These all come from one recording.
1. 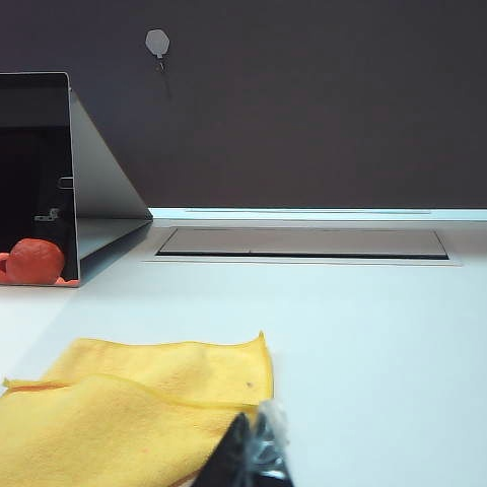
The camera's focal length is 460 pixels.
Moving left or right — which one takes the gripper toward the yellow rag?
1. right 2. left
2. left
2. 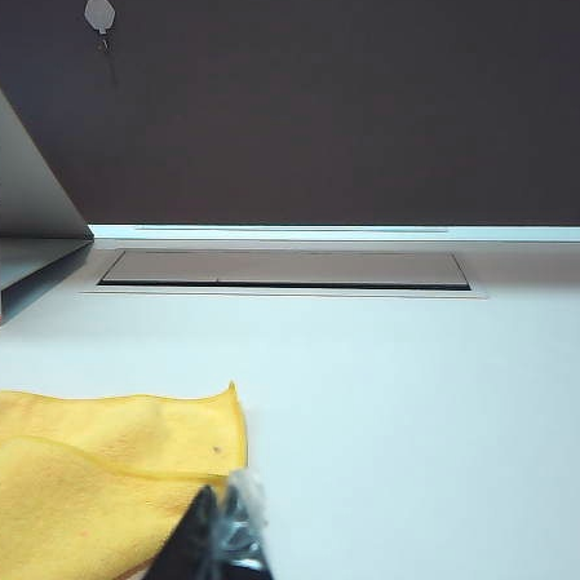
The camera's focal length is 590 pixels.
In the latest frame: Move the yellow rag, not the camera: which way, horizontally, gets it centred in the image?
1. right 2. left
1. right
